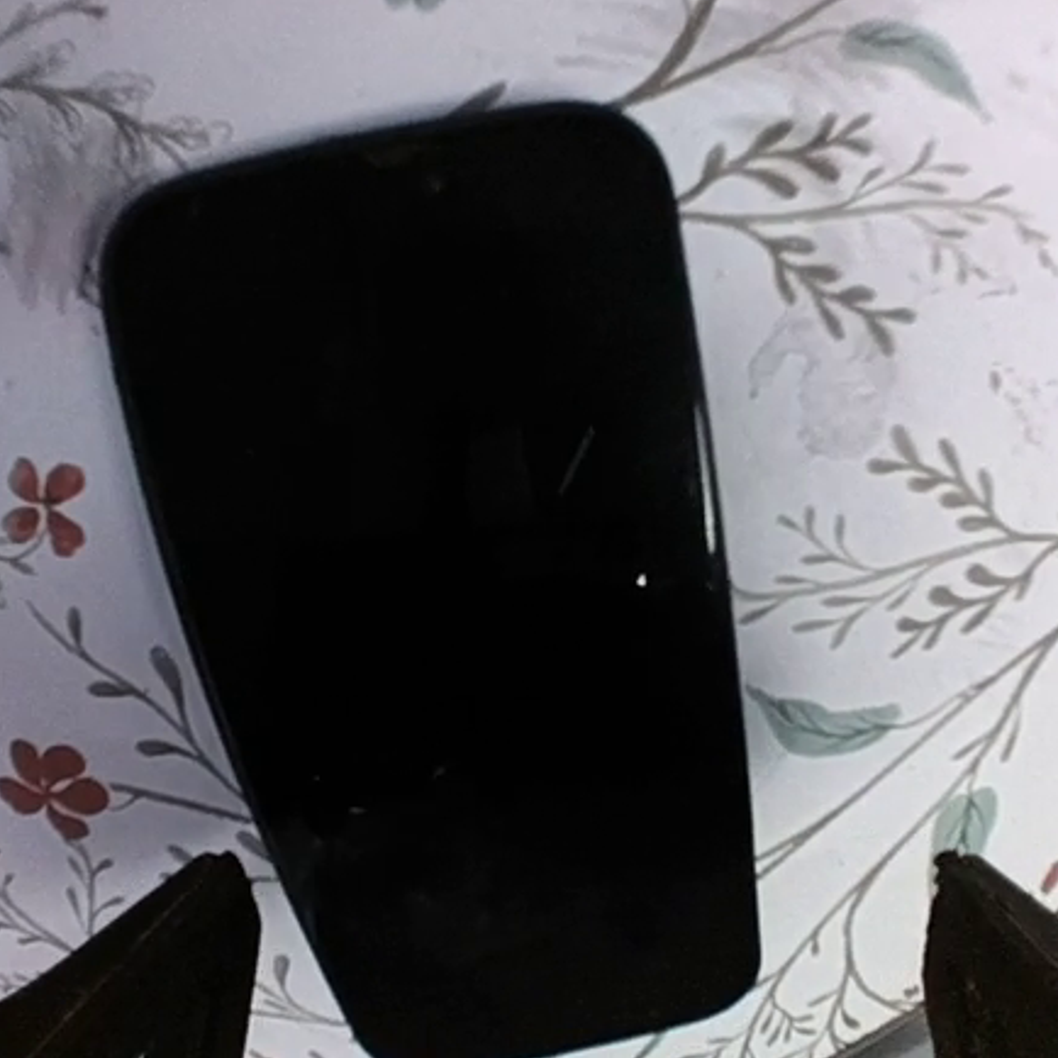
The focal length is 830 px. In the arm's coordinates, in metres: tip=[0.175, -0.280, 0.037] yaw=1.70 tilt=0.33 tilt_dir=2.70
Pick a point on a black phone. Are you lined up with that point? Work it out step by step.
Black phone: at (405, 349)
Spot straight below the gripper: (560, 823)
Gap right in the picture ≈ -0.018 m
Gap up in the picture ≈ 0.068 m
Picture right, in the arm's axes = (cos(yaw), sin(yaw)) = (cos(1.70), sin(1.70)) = (-0.129, 0.992)
Picture up, in the arm's axes = (-sin(yaw), cos(yaw)) = (-0.992, -0.129)
Move = gap right × picture right + gap up × picture up = -0.018 × (-0.129, 0.992) + 0.068 × (-0.992, -0.129) = (-0.065, -0.027) m
Target = tip + move = (0.175, -0.280) + (-0.065, -0.027) = (0.110, -0.307) m
Distance to move = √((-0.065)² + (-0.027)²) = 0.070 m
Lined up (within 0.02 m)? 0.070 ≥ 0.02, so no
